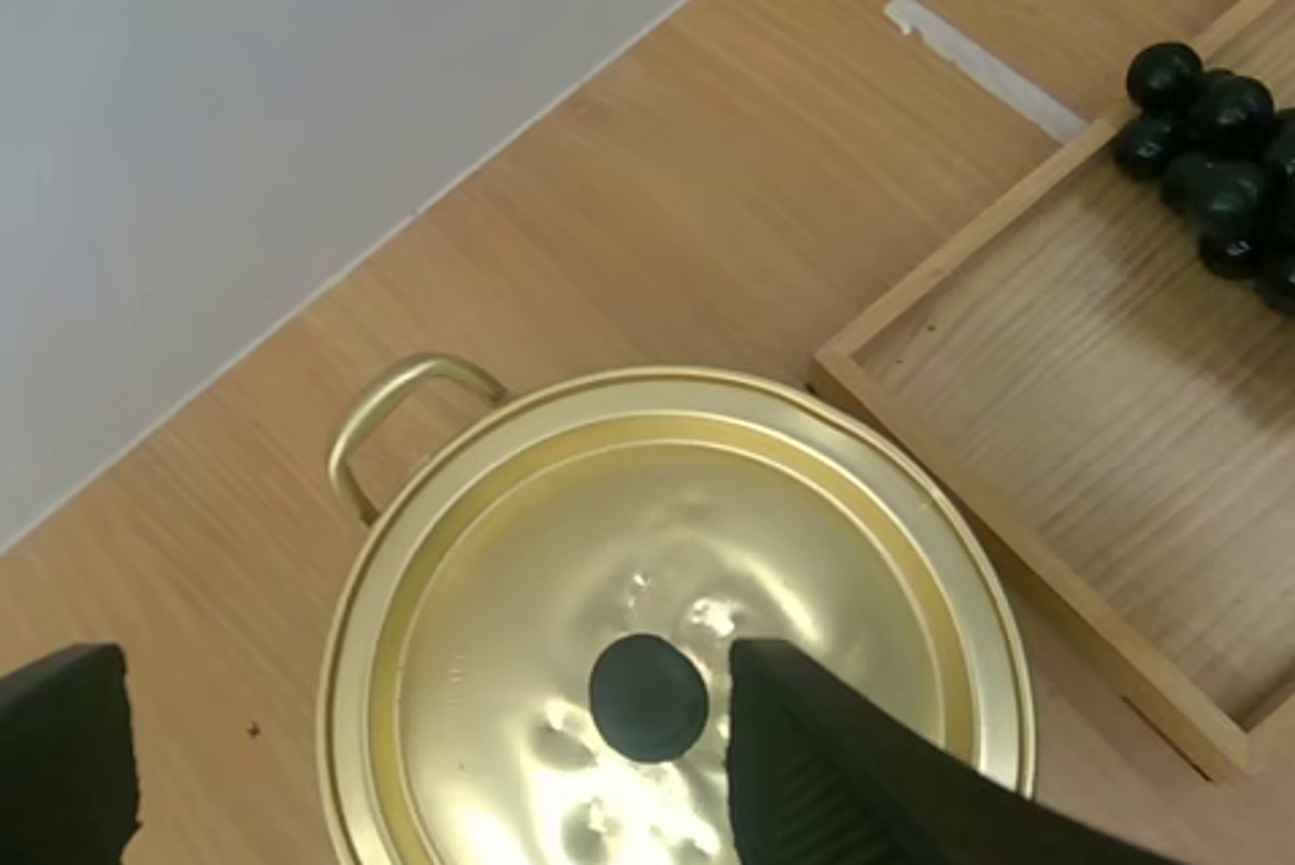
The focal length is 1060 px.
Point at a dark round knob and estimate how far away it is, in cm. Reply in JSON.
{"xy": [648, 692], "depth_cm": 23.0}
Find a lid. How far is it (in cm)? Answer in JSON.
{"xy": [548, 606], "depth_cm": 27.0}
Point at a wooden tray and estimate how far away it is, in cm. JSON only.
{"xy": [1125, 421], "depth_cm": 31.8}
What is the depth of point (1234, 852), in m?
0.283
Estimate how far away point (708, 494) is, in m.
0.273
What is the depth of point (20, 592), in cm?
38.1
